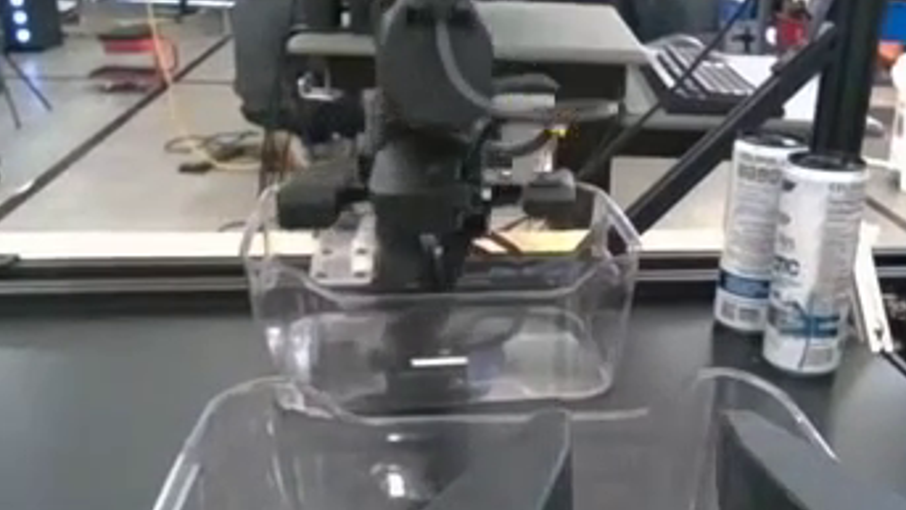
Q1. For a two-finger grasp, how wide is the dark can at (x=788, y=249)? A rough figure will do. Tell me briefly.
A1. About 54 millimeters across.

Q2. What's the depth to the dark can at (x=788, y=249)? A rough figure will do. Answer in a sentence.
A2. It's about 599 millimeters away.

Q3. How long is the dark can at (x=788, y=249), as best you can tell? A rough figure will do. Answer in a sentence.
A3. I'd put the dark can at (x=788, y=249) at 156 millimeters.

